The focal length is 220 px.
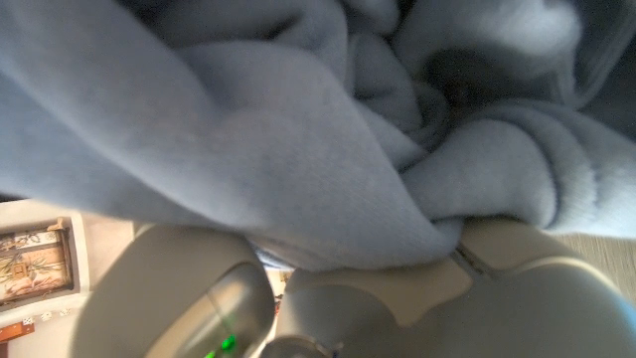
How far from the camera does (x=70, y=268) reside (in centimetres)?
43.1

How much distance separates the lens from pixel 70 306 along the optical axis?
42.7 cm

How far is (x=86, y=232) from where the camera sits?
0.44 metres

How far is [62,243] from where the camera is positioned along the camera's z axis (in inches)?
16.87

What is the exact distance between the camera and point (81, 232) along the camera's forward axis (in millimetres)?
434

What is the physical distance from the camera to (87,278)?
433 mm

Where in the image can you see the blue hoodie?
[299,130]
